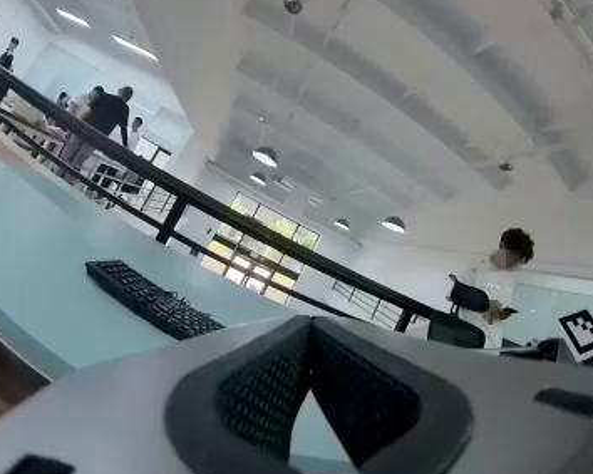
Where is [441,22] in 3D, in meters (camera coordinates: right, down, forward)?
(1.613, -2.345, 1.953)

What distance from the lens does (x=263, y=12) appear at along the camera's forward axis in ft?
9.650

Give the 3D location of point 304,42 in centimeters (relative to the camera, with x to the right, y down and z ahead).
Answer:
(8.6, -293.7, 317.0)

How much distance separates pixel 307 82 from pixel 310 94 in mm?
345

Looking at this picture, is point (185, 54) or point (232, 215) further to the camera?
point (185, 54)

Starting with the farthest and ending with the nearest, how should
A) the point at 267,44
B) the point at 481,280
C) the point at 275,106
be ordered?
the point at 275,106 → the point at 267,44 → the point at 481,280

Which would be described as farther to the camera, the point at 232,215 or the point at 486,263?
the point at 486,263

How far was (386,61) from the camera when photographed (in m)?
2.963

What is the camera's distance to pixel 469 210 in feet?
17.251

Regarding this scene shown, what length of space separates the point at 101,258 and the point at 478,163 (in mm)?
4921

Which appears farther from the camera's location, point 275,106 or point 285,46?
point 275,106

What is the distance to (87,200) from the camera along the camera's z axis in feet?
2.967

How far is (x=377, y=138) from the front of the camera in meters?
4.959

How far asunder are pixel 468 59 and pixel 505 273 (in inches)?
98.93

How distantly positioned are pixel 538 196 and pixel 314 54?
16.237ft

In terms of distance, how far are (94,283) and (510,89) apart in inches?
159.24

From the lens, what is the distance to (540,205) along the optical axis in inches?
142.20

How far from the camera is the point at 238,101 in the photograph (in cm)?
564.4

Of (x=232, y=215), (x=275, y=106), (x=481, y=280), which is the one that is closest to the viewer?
(x=232, y=215)

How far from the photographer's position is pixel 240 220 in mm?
1232

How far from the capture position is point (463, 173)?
459.9 centimetres

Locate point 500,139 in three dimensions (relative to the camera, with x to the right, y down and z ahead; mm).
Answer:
(3245, -1458, 3138)

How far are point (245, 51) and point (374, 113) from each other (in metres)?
2.821
